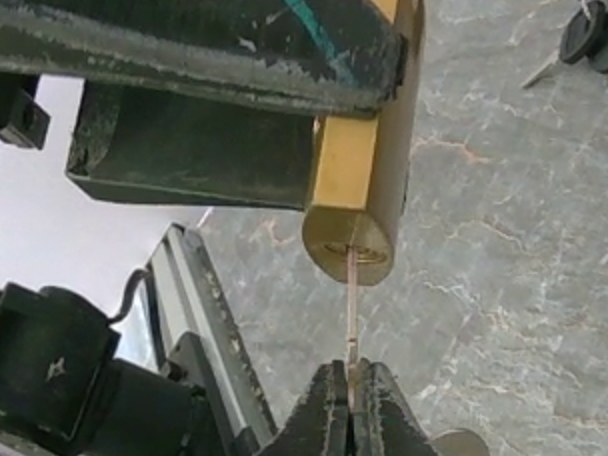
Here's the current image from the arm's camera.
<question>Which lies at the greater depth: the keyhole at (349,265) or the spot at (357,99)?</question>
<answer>The keyhole at (349,265).</answer>
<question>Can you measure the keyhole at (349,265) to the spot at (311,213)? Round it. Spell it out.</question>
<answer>Two centimetres.</answer>
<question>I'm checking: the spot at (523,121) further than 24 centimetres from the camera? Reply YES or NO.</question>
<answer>YES.</answer>
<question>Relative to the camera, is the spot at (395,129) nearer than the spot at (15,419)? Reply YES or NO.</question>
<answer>YES.</answer>
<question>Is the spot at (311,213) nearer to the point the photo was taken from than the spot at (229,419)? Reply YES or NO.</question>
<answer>YES.</answer>
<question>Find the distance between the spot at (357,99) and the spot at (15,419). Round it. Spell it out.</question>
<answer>Thirty-nine centimetres.</answer>
